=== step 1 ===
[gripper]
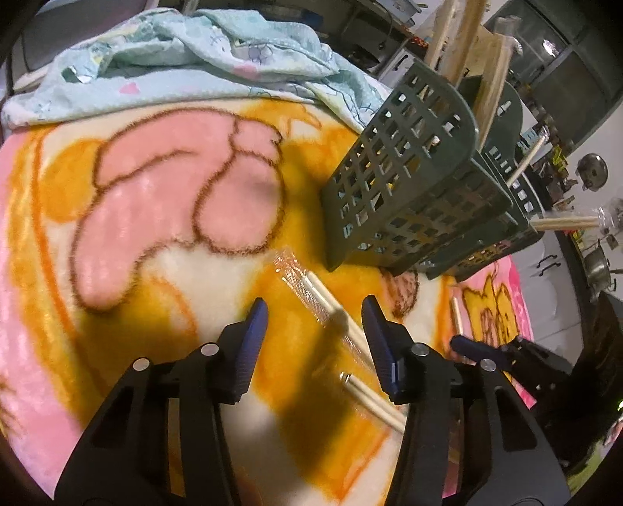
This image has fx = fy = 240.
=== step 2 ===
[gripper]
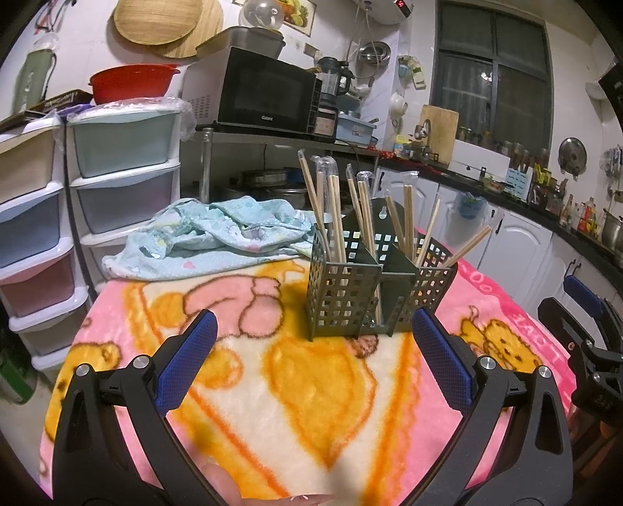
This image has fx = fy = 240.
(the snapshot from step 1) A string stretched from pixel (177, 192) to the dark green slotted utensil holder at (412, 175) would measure 13 centimetres.
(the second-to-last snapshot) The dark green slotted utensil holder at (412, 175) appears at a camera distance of 10 centimetres.
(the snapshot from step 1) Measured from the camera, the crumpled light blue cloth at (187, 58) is 16 centimetres away.
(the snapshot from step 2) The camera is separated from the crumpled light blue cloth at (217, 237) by 40 centimetres.
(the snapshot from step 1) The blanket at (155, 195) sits 12 centimetres from the camera.
